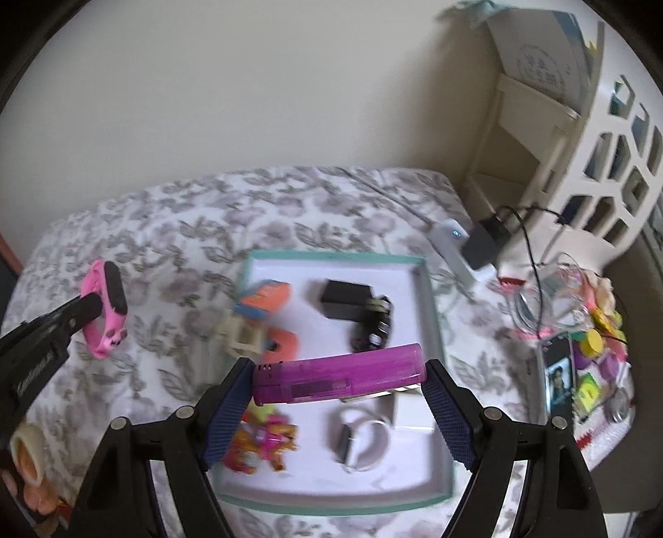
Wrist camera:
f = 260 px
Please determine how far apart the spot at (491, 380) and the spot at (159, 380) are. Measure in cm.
I'd say 40.7 cm.
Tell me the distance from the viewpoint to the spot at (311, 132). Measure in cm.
That's 43.3 cm.
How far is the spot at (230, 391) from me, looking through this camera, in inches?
About 3.4 in from the camera.
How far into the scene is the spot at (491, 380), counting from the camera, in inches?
Roughly 10.2 in from the viewpoint.
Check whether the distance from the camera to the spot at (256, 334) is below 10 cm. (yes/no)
no
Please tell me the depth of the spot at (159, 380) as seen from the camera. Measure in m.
Looks like 0.244 m.
